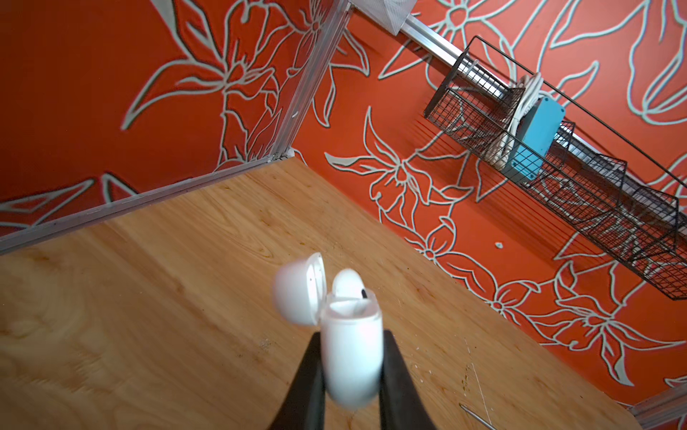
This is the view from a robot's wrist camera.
distance from camera to the white charging case near (351, 357) in centimetres? Just the number. 7.2
Which is nearer in depth, the lid near (297, 291) or point (236, 194)? lid near (297, 291)
Quick sanity check: point (388, 175) more than 110cm out from the camera? True or false? False.
Estimate, in the real 3D scene, the distance from the lid near (297, 291) to the white charging case near (351, 357). Use centimetres. Just the number. 2.7
What is the Euclidean distance between point (412, 181) and point (157, 285) in centimetres? Just the number. 55.2
